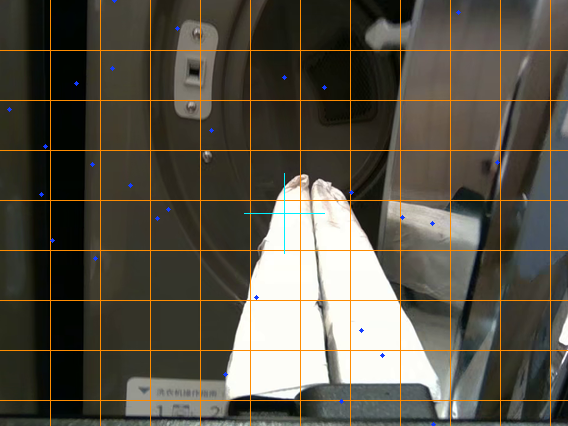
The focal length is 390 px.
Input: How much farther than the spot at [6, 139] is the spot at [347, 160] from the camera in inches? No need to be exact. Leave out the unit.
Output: 3
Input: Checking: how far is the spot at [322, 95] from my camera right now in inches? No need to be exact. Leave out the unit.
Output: 14
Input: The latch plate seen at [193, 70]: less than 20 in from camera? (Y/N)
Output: Y
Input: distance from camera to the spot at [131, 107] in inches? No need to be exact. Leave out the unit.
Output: 13
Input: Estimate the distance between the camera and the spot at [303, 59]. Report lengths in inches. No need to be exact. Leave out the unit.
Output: 14
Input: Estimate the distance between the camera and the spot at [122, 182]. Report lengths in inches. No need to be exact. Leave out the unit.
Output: 13
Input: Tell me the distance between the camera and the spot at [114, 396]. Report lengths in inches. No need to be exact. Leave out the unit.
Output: 15
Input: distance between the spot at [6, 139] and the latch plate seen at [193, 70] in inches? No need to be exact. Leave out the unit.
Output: 6
